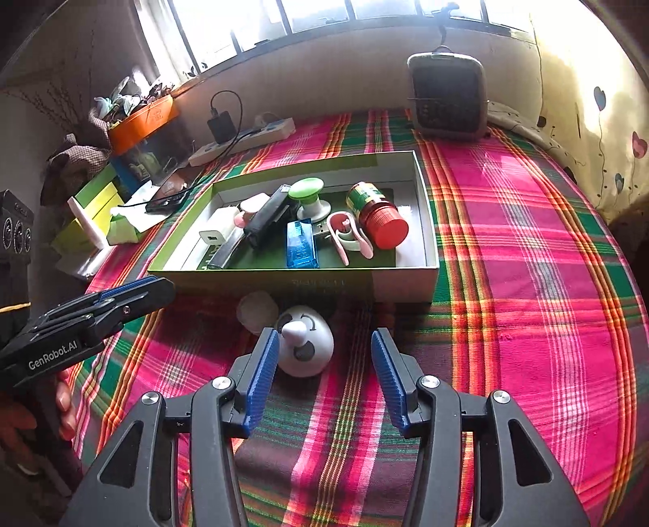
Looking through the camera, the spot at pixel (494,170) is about 8.9 inches away.
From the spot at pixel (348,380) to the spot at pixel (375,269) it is 2.6 inches.
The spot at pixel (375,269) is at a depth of 5.3 inches.
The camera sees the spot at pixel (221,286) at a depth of 7.2 inches.
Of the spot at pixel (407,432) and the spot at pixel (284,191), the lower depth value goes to the spot at pixel (407,432).
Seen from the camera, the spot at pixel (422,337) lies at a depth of 5.4 inches.
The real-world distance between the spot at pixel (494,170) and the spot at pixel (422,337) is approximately 9.2 inches.
